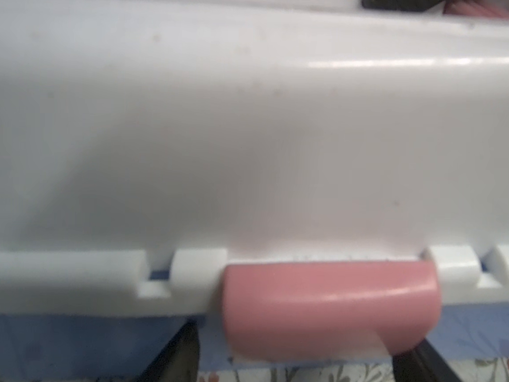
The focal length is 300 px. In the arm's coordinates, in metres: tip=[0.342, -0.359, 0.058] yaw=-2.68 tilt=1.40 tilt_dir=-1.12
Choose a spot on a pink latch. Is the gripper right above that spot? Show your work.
Pink latch: pixel (330, 311)
Where the gripper would land: (293, 339)
Offset right in the image ~ 0.006 m
Offset up in the image ~ -0.011 m (measured parallel to the ground, though from here the point appears above the landing spot)
Image right, in the arm's axes = (cos(yaw), sin(yaw)) = (cos(-2.68), sin(-2.68)) = (-0.895, -0.445)
Image up, in the arm's axes = (-sin(yaw), cos(yaw)) = (0.445, -0.895)
Move = offset right * image right + offset up * image up = 0.006 * (-0.895, -0.445) + (-0.011) * (0.445, -0.895) = (-0.010, 0.007) m
Goal = tip + move = (0.342, -0.359) + (-0.010, 0.007) = (0.332, -0.352) m
Length of the move = sqrt((-0.010)**2 + 0.007**2) = 0.012 m
Lined up (within 0.02 m)? 0.012 < 0.02, so yes
